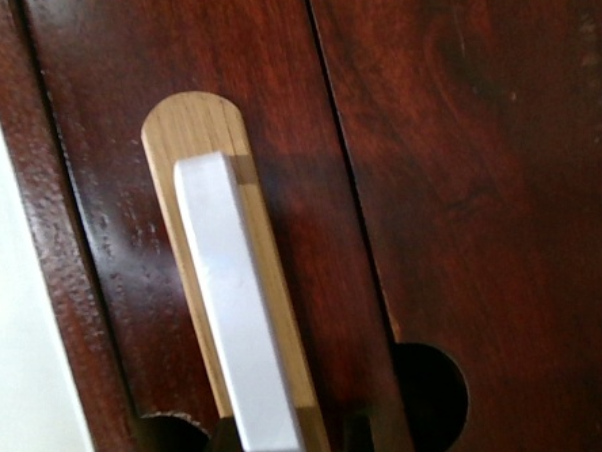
(1) I need the depth offset of pixel x=121, y=14 relative to pixel x=246, y=281, please. Give it in inches.
Solution: roughly 1.1 inches
(2) How much depth separates pixel x=227, y=197 from pixel x=517, y=281 in inches?
Solution: roughly 1.5 inches
(3) Tell me the distance from the viewpoint to pixel x=351, y=444. Give it in inches.
Solution: roughly 5.3 inches
(4) How far is pixel x=590, y=30 from where the picture was taken in inches?
Solution: roughly 6.5 inches
(5) Could you tell me how far apart pixel x=517, y=281 and pixel x=351, y=444 really are in inches?
Solution: roughly 2.9 inches
(6) Determine whether pixel x=50, y=435 is located at a distance greater than 3 inches from the camera.
Solution: yes
